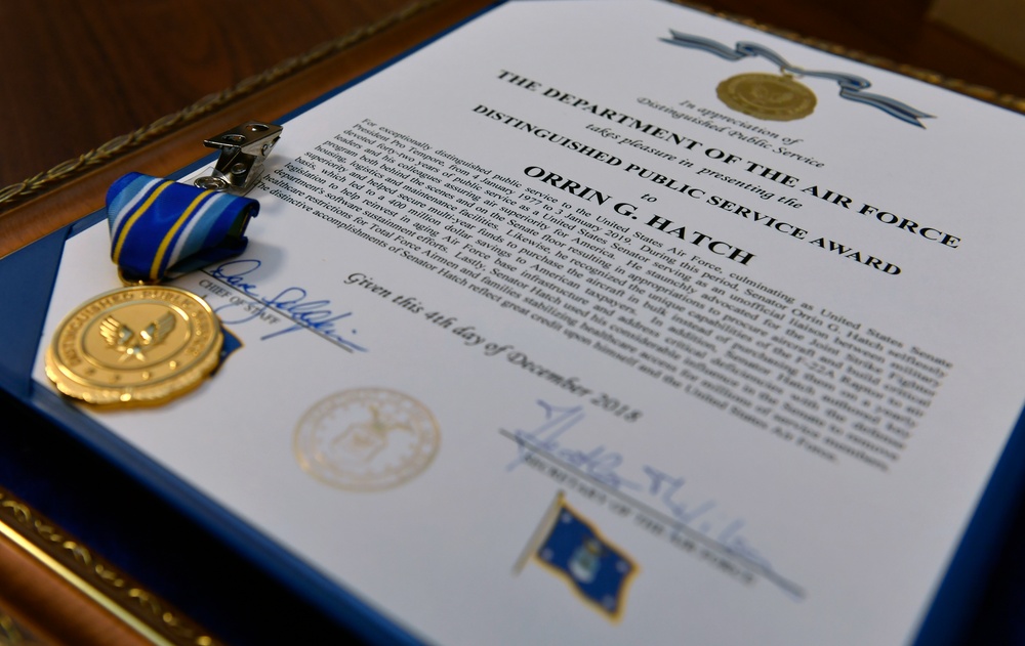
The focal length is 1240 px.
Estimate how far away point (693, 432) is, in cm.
25.6
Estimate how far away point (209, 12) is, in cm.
42.2
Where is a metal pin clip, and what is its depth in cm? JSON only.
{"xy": [240, 157], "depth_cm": 31.1}
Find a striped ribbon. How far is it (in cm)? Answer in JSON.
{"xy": [172, 226], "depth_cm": 27.9}
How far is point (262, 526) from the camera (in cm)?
23.9
